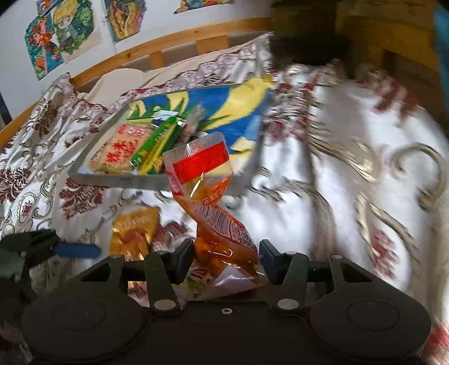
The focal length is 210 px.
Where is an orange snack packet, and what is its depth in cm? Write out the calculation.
Location: (198, 168)
Opposite edges: (191, 142), (227, 265)
Size in pixels = √((227 − 191)² + (265 − 142)²) = 128 px
Physical size ≈ 7.7 cm
Distance from the camera = focal length × physical size / size in pixels = 210 × 7.7 / 128 = 12.6 cm
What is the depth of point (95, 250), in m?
0.21
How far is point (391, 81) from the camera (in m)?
0.15
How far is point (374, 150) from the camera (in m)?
0.16
